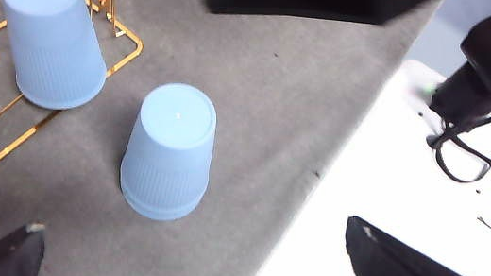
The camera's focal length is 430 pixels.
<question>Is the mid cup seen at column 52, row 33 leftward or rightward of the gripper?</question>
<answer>left</answer>
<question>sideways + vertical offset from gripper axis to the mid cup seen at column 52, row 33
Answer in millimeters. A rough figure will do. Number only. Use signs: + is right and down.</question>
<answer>(-111, -24)</answer>
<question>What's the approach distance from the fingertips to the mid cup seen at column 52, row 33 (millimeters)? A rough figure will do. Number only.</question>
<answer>228</answer>
